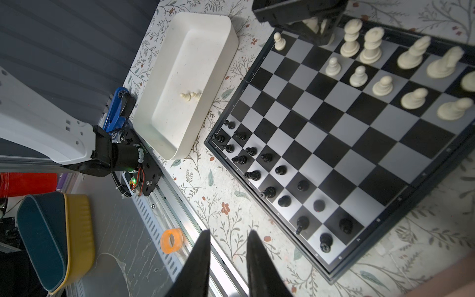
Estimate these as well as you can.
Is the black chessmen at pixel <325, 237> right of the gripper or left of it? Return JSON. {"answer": "right"}
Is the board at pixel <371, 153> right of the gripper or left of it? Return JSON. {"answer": "right"}
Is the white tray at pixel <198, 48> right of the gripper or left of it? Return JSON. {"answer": "left"}
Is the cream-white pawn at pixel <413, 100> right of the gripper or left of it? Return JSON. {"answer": "right"}
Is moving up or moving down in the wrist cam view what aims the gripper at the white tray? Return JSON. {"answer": "up"}
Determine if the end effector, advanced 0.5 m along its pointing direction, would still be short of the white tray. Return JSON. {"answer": false}
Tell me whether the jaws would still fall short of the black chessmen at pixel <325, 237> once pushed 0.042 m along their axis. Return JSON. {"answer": true}
